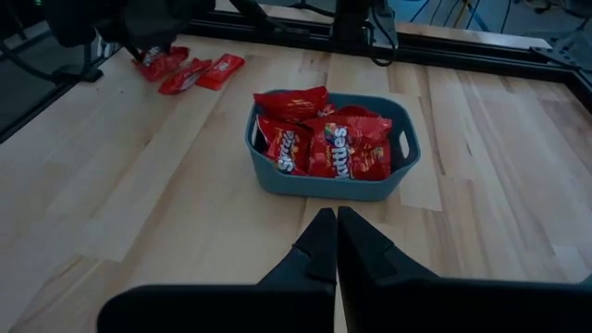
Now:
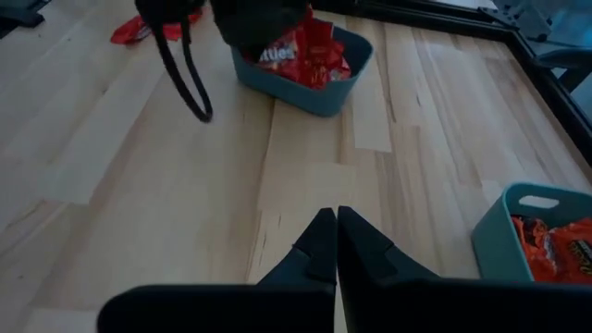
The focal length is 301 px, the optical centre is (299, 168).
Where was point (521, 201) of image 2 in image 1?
out of view
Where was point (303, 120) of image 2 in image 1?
hidden
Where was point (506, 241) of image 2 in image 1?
out of view
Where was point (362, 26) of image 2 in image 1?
[403, 71]
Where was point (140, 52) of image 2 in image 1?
[184, 101]
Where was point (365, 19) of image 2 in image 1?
[406, 64]
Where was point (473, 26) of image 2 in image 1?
[525, 67]
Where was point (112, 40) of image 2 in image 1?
[160, 91]
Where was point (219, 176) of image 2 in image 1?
[255, 234]
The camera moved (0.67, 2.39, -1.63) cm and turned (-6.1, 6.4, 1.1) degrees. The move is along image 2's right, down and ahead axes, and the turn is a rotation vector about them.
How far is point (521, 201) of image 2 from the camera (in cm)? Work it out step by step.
Same point in image 1: out of view, so can't triangulate
Depth by eye ~ 25.9 cm
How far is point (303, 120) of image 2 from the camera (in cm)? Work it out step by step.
Same point in image 1: hidden, so can't triangulate
Depth by eye ~ 34.0 cm
